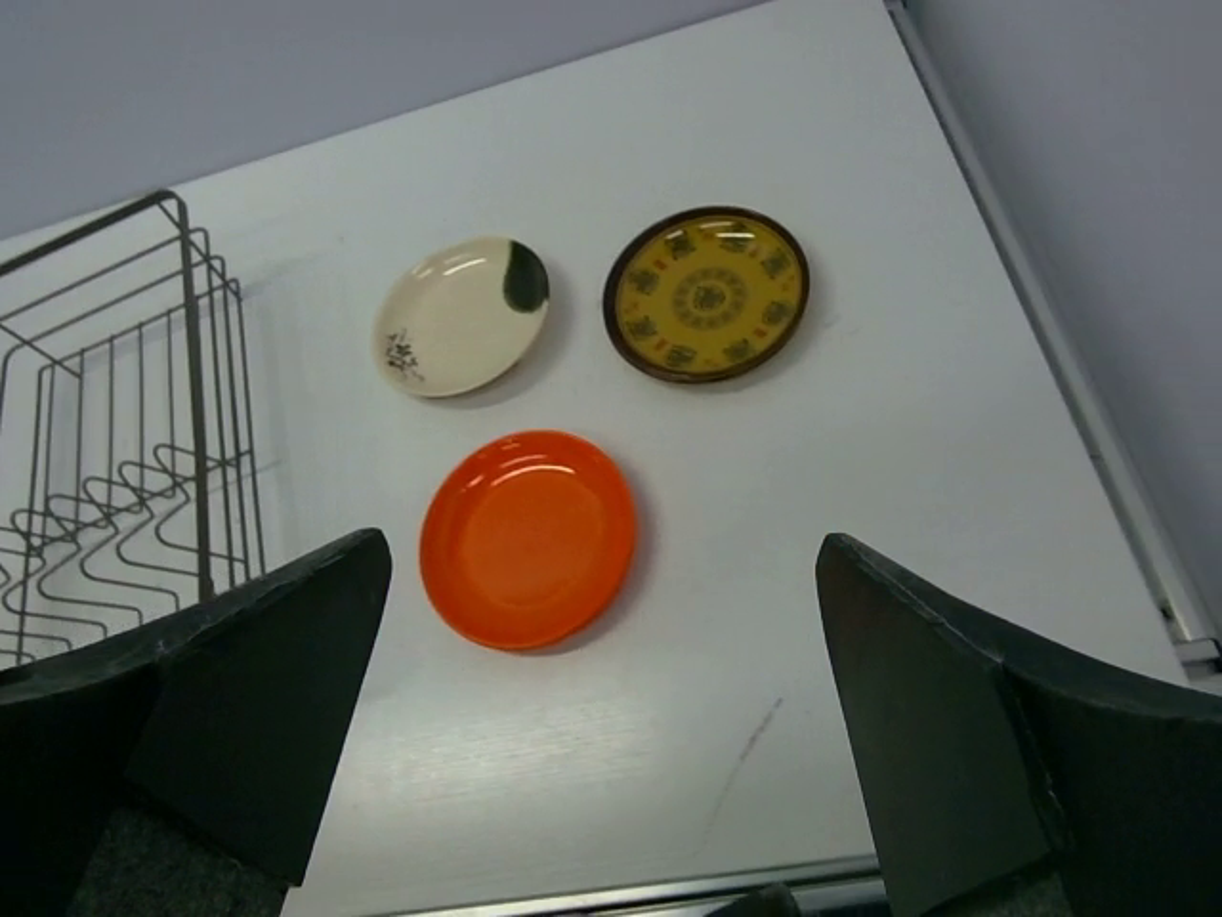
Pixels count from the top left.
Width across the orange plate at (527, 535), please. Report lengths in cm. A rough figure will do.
15 centimetres
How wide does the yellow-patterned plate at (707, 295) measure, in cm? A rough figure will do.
15 centimetres
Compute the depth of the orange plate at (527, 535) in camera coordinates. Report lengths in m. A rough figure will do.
0.51 metres
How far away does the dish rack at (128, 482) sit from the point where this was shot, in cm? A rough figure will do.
62 centimetres
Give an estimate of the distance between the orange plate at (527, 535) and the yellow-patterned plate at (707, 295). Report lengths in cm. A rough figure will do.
22 centimetres
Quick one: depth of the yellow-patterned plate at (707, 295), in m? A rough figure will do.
0.56 metres
